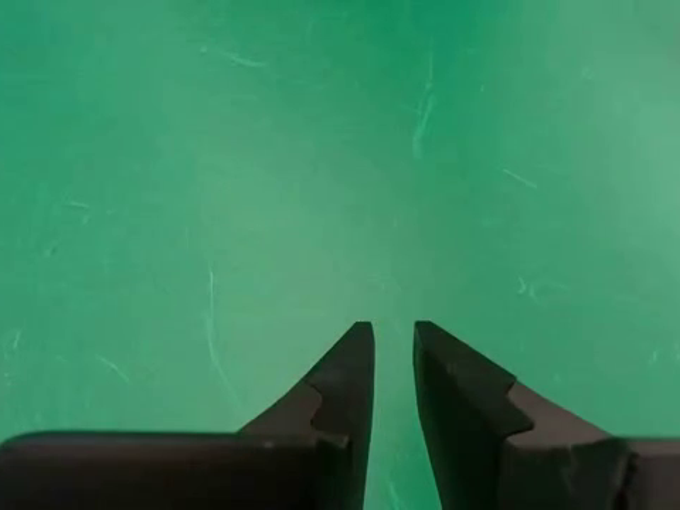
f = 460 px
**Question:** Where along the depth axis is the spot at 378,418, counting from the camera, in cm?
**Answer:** ~19 cm

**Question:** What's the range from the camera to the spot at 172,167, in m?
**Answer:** ~0.25 m

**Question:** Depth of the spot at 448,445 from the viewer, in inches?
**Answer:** ~3 in

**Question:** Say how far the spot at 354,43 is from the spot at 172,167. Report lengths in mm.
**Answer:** ~127 mm

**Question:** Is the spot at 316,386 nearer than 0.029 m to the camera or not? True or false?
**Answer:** false

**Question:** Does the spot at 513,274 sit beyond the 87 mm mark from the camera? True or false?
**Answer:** true

